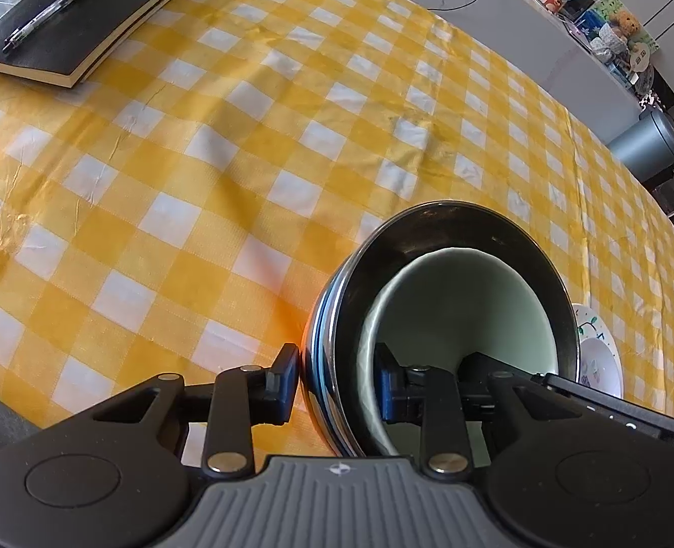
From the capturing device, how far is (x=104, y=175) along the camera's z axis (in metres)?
0.195

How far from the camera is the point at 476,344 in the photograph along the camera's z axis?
0.168 m

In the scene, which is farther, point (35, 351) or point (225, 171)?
point (225, 171)

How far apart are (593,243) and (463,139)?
0.206 meters

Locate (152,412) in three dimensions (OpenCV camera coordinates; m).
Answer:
(-0.042, 0.032, 0.074)

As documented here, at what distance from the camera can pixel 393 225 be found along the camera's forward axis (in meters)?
0.136

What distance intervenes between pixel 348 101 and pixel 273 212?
0.421ft

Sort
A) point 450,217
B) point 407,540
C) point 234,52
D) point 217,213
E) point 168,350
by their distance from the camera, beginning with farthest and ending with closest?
1. point 234,52
2. point 217,213
3. point 168,350
4. point 450,217
5. point 407,540

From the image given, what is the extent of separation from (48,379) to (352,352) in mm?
161

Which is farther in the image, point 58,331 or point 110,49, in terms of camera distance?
point 110,49

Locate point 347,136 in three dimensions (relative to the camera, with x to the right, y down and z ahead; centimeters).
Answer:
(0.8, -10.4, 27.3)

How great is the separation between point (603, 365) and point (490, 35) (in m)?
1.442

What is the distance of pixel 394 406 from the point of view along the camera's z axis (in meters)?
0.100

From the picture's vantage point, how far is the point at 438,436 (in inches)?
2.74

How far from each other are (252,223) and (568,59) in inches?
63.51

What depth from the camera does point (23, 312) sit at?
15.3 cm

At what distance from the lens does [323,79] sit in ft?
0.938

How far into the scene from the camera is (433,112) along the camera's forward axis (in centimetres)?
32.4

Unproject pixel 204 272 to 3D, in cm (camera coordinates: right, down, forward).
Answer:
(-7.4, 0.0, 20.1)

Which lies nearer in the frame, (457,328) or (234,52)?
(457,328)

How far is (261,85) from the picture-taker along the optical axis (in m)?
0.260

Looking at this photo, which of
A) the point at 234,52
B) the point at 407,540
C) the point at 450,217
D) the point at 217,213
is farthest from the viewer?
the point at 234,52

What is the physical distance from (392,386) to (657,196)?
2.354 metres
